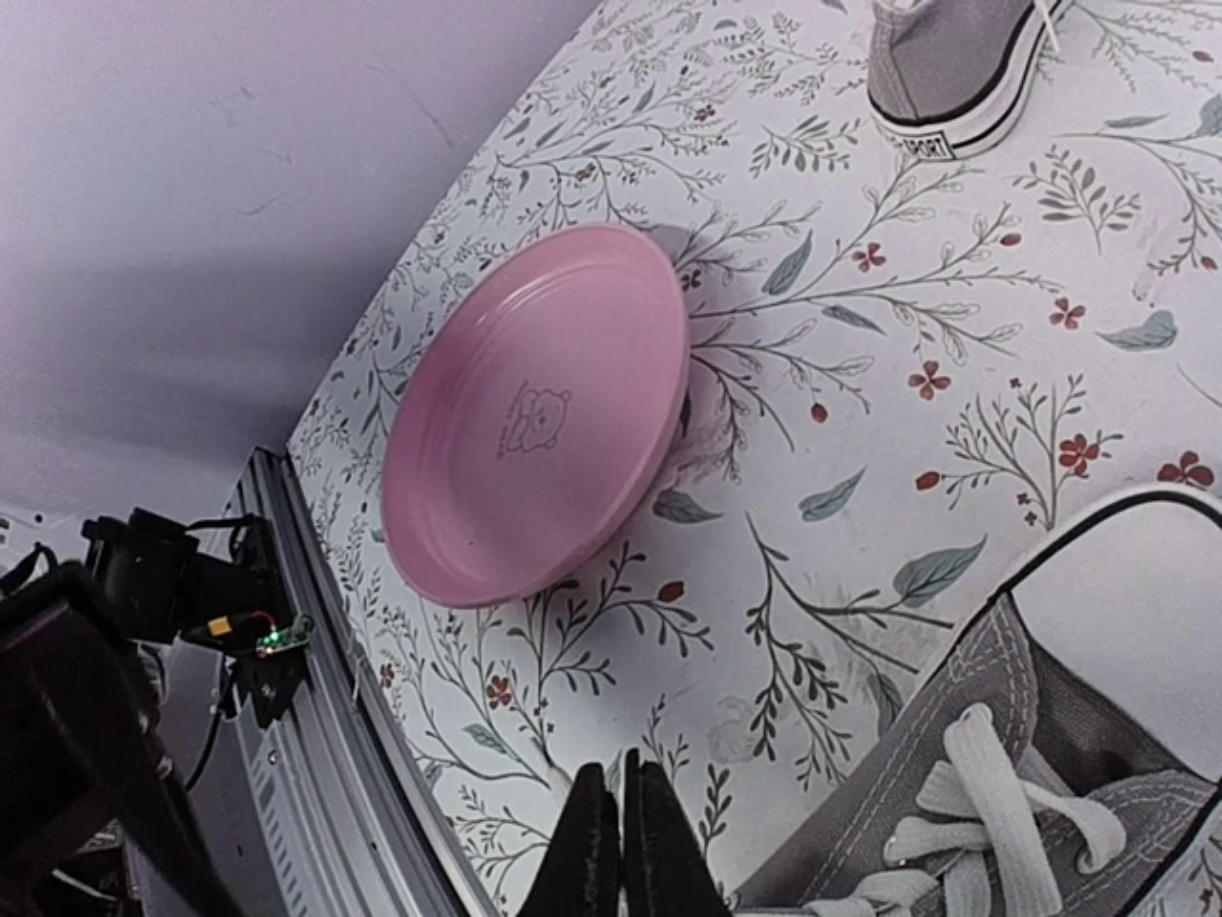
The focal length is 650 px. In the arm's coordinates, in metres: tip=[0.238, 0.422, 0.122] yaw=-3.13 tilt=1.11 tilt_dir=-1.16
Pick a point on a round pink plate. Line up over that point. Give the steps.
Round pink plate: pixel (531, 434)
Going straight down, the gripper lands at: (852, 775)
Offset right in the image: about -0.130 m
Offset up in the image: about 0.168 m
Image right, in the arm's axes = (cos(yaw), sin(yaw)) = (cos(-3.13), sin(-3.13)) = (-1.000, -0.012)
Image up, in the arm's axes = (-sin(yaw), cos(yaw)) = (0.012, -1.000)
Move = offset right * image right + offset up * image up = -0.130 * (-1.000, -0.012) + 0.168 * (0.012, -1.000) = (0.132, -0.166) m
Target = tip + move = (0.238, 0.422) + (0.132, -0.166) = (0.370, 0.256) m
Distance to move = sqrt(0.132^2 + (-0.166)^2) = 0.212 m
Lined up to begin with (within 0.02 m)? 0.212 >= 0.02, so no
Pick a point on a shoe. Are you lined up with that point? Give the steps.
Shoe: pixel (951, 62)
Going straight down, the gripper lands at: (852, 775)
Offset right in the image: about 0.110 m
Offset up in the image: about 0.215 m
Image right, in the arm's axes = (cos(yaw), sin(yaw)) = (cos(-3.13), sin(-3.13)) = (-1.000, -0.012)
Image up, in the arm's axes = (-sin(yaw), cos(yaw)) = (0.012, -1.000)
Move = offset right * image right + offset up * image up = 0.110 * (-1.000, -0.012) + 0.215 * (0.012, -1.000) = (-0.107, -0.216) m
Target = tip + move = (0.238, 0.422) + (-0.107, -0.216) = (0.131, 0.206) m
Distance to move = sqrt((-0.107)^2 + (-0.216)^2) = 0.241 m
Lined up (within 0.02 m)? 0.241 >= 0.02, so no
